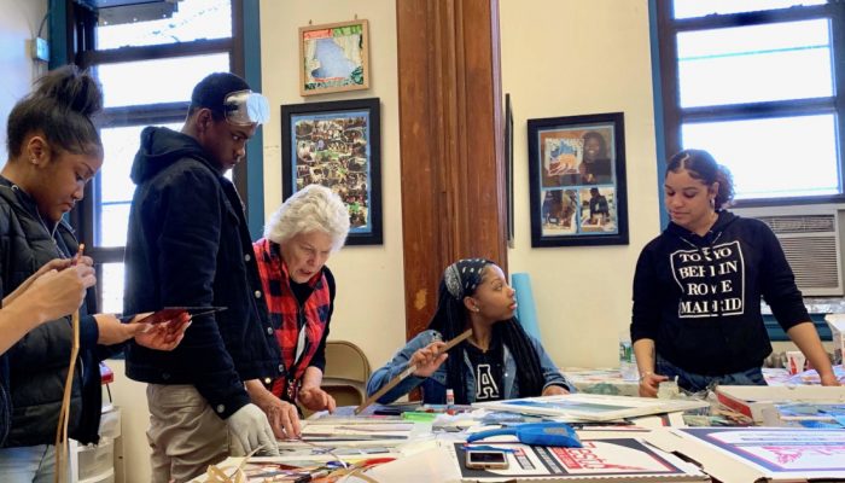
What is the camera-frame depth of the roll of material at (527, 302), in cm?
285.4
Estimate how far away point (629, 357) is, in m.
2.719
